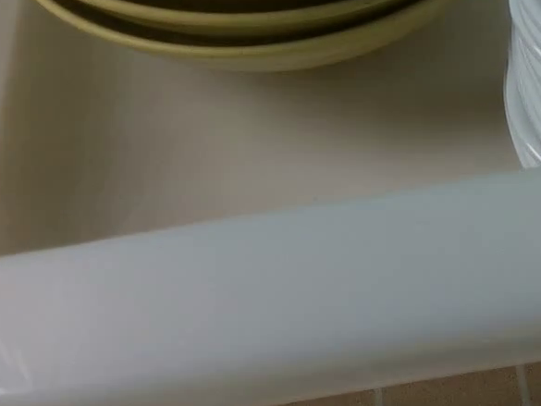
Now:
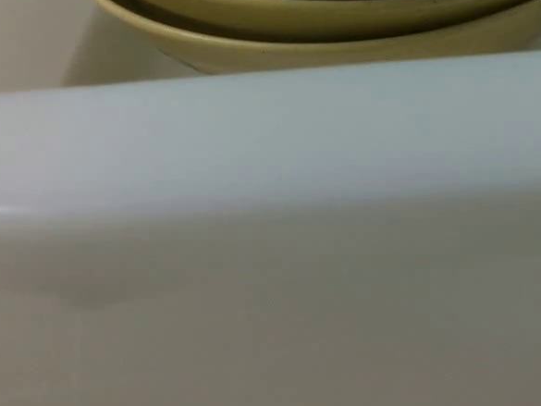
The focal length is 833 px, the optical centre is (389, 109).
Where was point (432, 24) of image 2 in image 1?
[369, 16]
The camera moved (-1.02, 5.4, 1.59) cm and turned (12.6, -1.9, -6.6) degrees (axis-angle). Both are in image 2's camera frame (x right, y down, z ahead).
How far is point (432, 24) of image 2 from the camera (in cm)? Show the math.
In image 1: (369, 16)
Lens distortion: small
Corrected for the turn = (369, 16) rotated by (-12.6, 1.9, 6.6) degrees = (397, 199)
Disparity in y = 199 − 24 = 175 px
Pixels from centre = 199 − 109 = 90 px
Depth = (focal length × move down − pixels from centre × move ahead) / disparity = (833 × 5.4 − 90 × 1.59) / 175 = (4498.2 − 143.1) / 175 = 4355.1 / 175 = 24.9 cm
